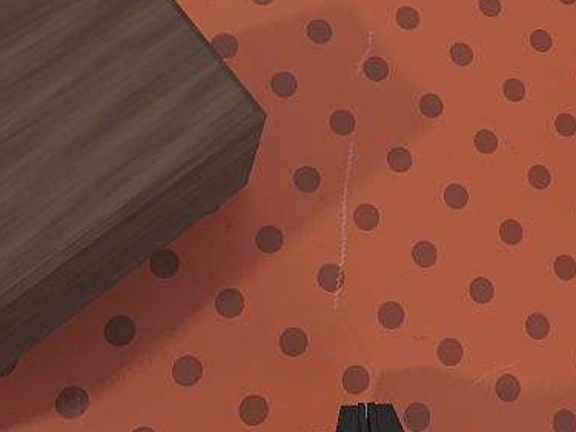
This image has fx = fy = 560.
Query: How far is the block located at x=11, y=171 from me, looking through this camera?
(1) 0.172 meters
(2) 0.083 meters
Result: 2
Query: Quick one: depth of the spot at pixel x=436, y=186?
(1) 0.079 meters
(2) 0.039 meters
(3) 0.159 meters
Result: 3
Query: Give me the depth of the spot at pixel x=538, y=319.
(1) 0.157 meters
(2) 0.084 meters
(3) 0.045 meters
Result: 1
